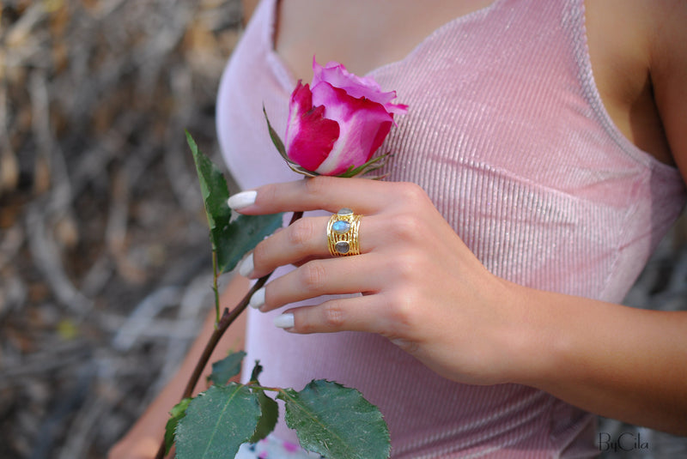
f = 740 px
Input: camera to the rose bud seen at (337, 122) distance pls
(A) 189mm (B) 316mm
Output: (B)
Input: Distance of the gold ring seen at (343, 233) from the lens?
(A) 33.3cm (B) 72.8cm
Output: (A)
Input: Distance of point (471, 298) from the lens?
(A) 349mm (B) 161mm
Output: (A)
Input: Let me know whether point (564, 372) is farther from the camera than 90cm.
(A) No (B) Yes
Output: (A)
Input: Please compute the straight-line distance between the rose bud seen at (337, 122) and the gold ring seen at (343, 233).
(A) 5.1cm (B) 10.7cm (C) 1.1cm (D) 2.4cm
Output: (A)
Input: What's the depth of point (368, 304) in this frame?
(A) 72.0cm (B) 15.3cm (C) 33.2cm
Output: (C)
